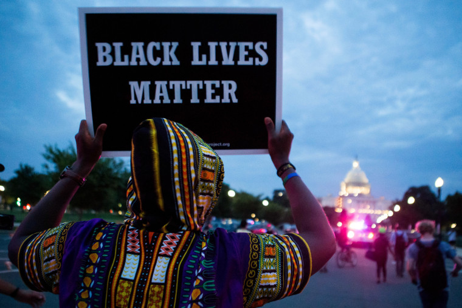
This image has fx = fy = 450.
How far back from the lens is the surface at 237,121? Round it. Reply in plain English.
The camera is 156 cm from the surface at 237,121.
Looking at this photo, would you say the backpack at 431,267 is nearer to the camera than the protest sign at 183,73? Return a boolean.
False
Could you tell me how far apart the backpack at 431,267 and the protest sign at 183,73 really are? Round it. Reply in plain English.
Best guess: 276 cm.
